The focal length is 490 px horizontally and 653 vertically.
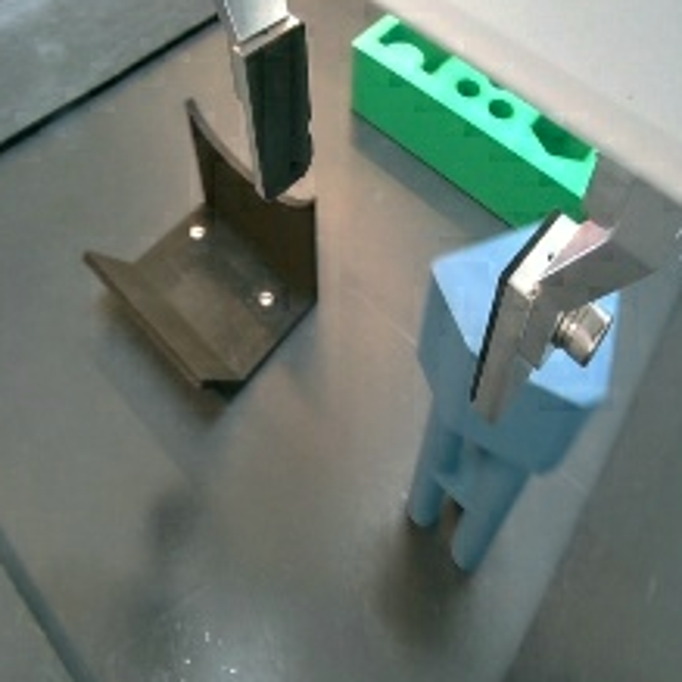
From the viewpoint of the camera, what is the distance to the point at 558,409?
157 mm

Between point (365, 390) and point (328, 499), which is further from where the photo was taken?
point (365, 390)

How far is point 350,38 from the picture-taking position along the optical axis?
0.529m

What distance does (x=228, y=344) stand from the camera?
13.23 inches

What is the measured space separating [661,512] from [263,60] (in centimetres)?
25.8

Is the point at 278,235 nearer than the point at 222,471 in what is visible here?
No

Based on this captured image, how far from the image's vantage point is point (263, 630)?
0.852 feet

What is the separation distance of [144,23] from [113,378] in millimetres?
308

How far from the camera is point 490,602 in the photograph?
267mm

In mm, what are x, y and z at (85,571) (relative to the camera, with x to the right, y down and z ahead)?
(-143, 97, 272)

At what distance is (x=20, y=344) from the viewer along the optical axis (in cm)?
34.1

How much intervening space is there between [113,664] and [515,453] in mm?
219

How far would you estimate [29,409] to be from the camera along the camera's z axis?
1.043ft

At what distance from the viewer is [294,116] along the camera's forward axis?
15.1 centimetres

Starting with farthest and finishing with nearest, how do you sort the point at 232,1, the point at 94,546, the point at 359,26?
the point at 359,26
the point at 94,546
the point at 232,1

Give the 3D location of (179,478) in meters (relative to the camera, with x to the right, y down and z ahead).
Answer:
(-0.099, 0.063, 0.298)

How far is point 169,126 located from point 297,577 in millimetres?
336

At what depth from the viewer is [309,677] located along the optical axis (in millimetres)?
249

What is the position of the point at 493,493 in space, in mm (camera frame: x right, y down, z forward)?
(71, 53, 221)

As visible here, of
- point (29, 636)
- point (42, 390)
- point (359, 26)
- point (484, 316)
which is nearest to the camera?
point (484, 316)

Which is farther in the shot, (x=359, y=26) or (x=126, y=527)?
(x=359, y=26)

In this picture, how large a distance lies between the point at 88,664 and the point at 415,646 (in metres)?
0.172
